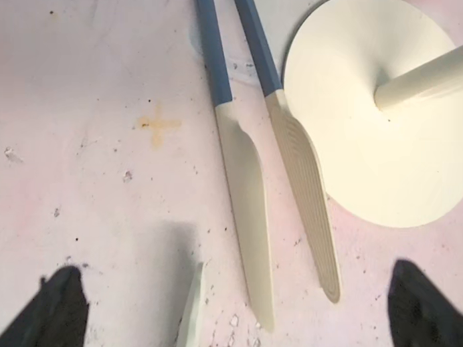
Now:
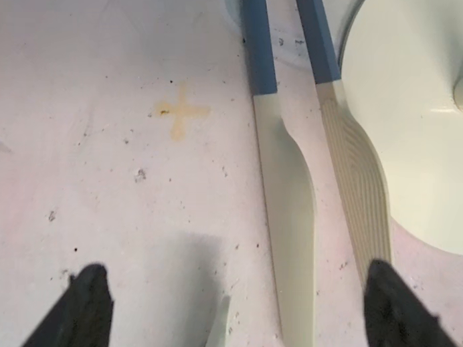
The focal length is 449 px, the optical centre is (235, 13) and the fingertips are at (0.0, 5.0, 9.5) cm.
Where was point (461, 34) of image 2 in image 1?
[376, 52]
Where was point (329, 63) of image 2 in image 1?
[272, 75]
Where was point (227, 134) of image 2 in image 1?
[196, 140]
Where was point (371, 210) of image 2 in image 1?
[310, 191]
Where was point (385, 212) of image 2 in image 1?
[321, 192]
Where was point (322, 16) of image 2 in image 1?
[264, 41]
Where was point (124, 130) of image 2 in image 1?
[113, 141]
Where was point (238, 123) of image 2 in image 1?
[204, 131]
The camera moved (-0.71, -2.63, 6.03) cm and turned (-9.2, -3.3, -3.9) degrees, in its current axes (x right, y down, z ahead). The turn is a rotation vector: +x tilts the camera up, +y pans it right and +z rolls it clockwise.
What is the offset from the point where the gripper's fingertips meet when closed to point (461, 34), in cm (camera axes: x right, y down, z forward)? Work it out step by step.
Match in image 1: (376, 52)
Lens distortion: small
Corrected for the turn = (376, 52) rotated by (9.2, 3.3, 3.9) degrees = (404, -10)
Disparity in x = 404 - 461 = -57 px
Pixels from centre = 404 - 235 = 169 px
Depth = (focal length × move right - pixels from centre × move ahead) / disparity = (449 × (-0.71) - 169 × 6.03) / (-57) = (-318.79 - 1019.07) / (-57) = -1337.86 / (-57) = 23.5 cm
Right of the camera = (x - centre x) × depth / focal length = (461 - 235) × 23.5 / 449 = 11.8 cm
Down from the camera = (y - centre y) × depth / focal length = (34 - 13) × 23.5 / 449 = 1.1 cm
Offset = (right, down, depth) - fingertips = (11.8, 1.1, 23.5) - (0.0, 5.0, 9.5) = (11.8, -3.9, 14.0) cm
Between the fingers? no
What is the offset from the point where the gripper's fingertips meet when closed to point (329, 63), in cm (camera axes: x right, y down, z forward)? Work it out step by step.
Match in image 1: (272, 75)
Lens distortion: small
Corrected for the turn = (272, 75) rotated by (9.2, 3.3, 3.9) degrees = (296, 6)
Disparity in y = 6 - 63 = -57 px
Pixels from centre = 6 - 13 = -7 px
Depth = (focal length × move down - pixels from centre × move ahead) / disparity = (449 × (-2.63) - (-7) × 6.03) / (-57) = (-1180.87 - (-42.21)) / (-57) = -1138.66 / (-57) = 20.0 cm
Right of the camera = (x - centre x) × depth / focal length = (329 - 235) × 20.0 / 449 = 4.2 cm
Down from the camera = (y - centre y) × depth / focal length = (63 - 13) × 20.0 / 449 = 2.2 cm
Offset = (right, down, depth) - fingertips = (4.2, 2.2, 20.0) - (0.0, 5.0, 9.5) = (4.2, -2.8, 10.5) cm
Between the fingers? no
